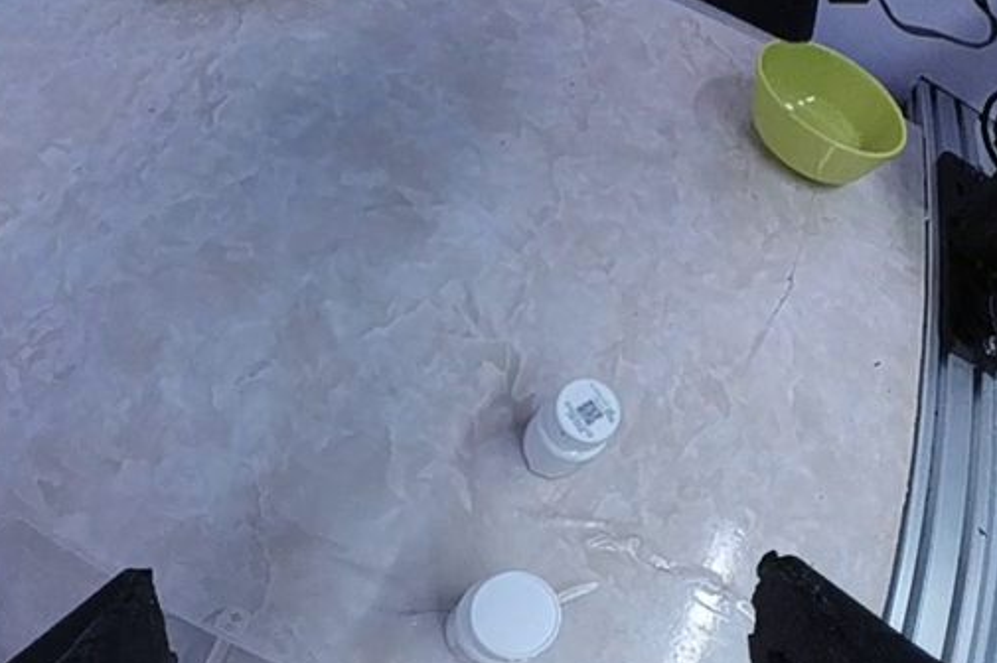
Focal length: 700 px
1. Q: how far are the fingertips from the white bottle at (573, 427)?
Around 15.9 cm, I'd say.
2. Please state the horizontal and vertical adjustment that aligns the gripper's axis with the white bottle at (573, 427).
Move 4.4 cm to the right and 7.4 cm down.
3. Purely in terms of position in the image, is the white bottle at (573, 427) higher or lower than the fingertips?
The white bottle at (573, 427) is higher in the image.
